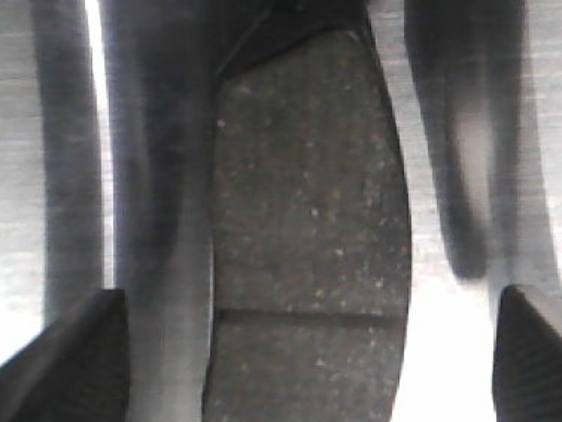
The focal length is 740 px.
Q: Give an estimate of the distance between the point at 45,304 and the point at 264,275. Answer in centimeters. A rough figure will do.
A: about 6 centimeters
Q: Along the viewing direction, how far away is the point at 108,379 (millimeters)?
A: about 110 millimeters
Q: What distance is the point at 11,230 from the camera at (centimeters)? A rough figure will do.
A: about 15 centimeters
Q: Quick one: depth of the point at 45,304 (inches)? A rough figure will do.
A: about 6 inches
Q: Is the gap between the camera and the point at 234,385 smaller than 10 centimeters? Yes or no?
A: no
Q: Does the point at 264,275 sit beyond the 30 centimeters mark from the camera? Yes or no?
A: no
